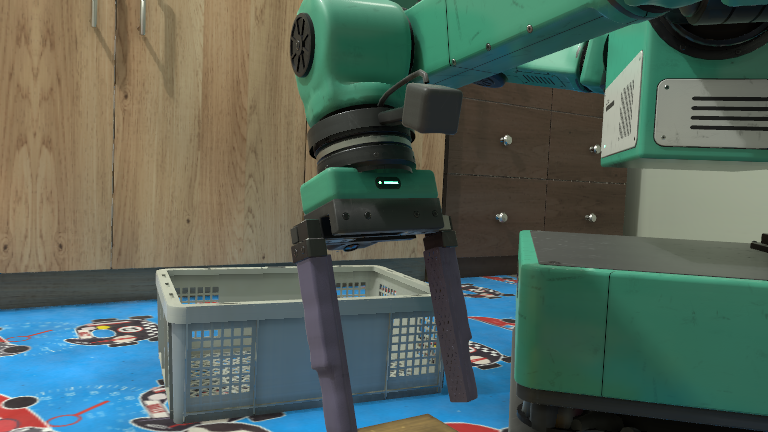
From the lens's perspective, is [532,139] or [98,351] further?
[532,139]

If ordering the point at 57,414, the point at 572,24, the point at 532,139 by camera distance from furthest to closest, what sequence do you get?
1. the point at 532,139
2. the point at 57,414
3. the point at 572,24

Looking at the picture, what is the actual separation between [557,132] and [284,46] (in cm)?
103.7

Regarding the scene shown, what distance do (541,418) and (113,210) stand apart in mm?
1088

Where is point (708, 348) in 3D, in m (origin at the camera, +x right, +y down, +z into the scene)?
(0.239, 0.098, 0.435)

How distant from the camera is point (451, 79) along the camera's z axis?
39.9 centimetres

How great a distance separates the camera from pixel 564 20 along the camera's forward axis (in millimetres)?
282

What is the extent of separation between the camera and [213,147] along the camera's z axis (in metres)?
1.386

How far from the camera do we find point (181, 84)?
133.7 centimetres

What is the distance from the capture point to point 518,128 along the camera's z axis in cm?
194.5

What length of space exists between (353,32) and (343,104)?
4.6 cm

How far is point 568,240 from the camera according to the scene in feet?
2.277

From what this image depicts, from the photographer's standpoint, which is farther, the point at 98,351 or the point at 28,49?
the point at 28,49

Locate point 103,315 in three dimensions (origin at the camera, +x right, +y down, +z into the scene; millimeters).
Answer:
(-575, 204, 1211)

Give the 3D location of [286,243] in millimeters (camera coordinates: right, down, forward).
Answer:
(-248, 70, 1502)

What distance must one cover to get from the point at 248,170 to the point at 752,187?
1683 mm

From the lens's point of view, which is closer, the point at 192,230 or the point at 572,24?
the point at 572,24

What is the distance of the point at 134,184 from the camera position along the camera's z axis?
1.300 metres

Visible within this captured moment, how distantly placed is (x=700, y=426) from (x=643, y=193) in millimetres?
2047

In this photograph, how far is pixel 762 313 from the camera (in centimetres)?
42.6

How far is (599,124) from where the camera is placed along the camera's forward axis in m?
2.159

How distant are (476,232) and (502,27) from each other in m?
1.592

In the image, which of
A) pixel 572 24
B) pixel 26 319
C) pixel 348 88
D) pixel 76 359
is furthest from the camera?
pixel 26 319
